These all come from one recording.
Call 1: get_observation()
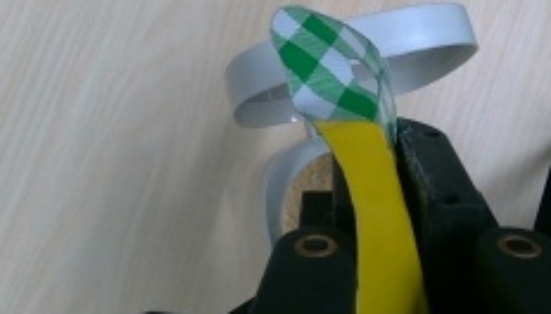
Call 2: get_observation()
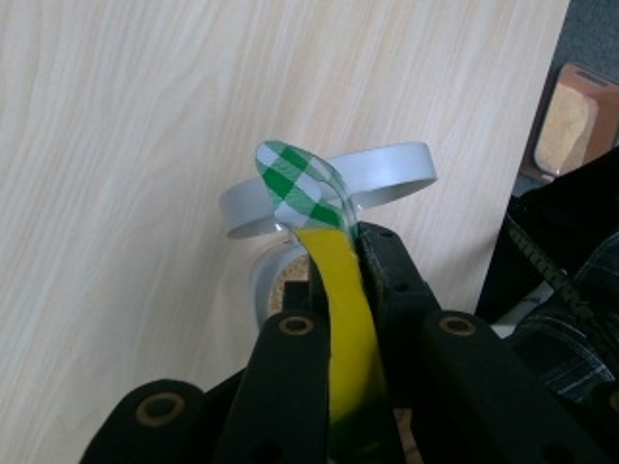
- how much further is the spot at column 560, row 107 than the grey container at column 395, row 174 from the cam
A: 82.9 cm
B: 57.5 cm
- A: 82.9 cm
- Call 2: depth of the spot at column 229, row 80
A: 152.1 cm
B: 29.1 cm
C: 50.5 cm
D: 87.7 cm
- B: 29.1 cm
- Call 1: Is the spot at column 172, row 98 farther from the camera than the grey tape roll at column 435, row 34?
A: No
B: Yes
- B: Yes
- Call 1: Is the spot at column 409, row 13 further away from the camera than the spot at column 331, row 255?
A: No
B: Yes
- B: Yes
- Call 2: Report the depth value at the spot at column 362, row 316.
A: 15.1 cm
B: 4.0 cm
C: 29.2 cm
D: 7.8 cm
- D: 7.8 cm
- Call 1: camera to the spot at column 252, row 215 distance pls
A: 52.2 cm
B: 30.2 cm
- B: 30.2 cm
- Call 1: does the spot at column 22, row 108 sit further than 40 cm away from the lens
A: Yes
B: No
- B: No
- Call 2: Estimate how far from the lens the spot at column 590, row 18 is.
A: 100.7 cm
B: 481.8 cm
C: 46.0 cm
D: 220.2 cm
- A: 100.7 cm
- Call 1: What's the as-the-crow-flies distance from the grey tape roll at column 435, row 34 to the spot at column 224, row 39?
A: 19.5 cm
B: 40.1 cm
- A: 19.5 cm
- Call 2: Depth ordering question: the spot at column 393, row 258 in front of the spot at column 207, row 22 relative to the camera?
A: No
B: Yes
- B: Yes
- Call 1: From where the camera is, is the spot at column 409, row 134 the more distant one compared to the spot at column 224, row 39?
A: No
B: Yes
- A: No
